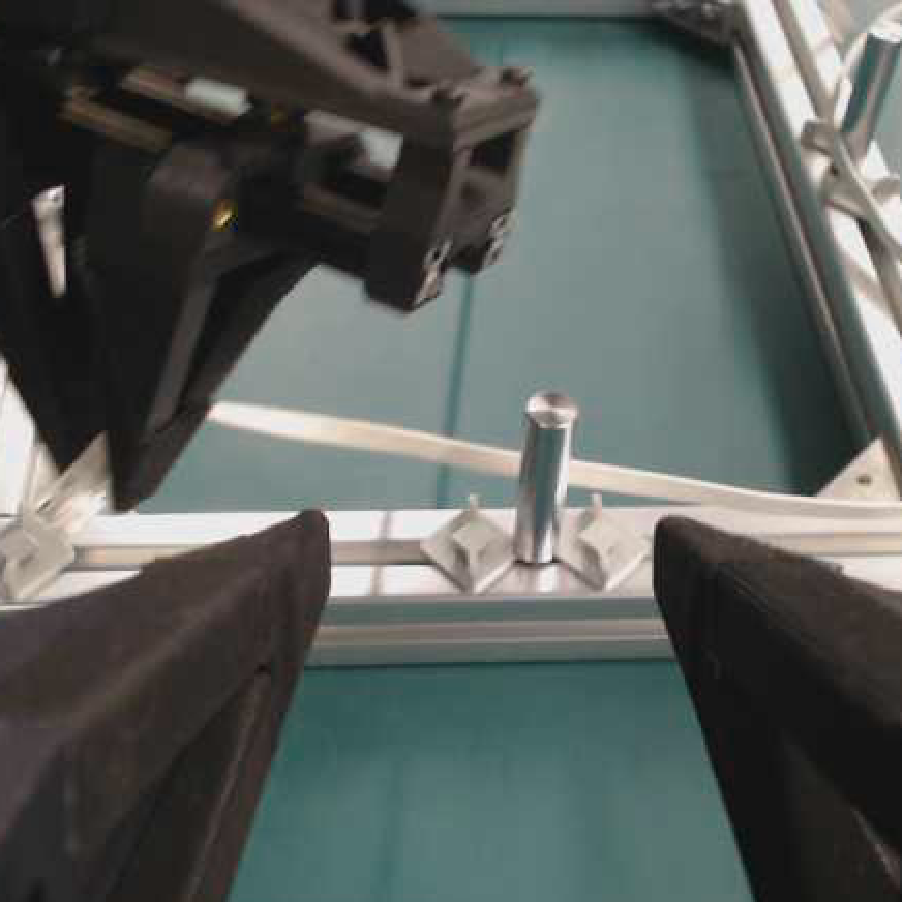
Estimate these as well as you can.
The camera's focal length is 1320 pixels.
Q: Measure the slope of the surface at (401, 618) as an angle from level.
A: 86°.
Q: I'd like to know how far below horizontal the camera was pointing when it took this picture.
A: 47°.
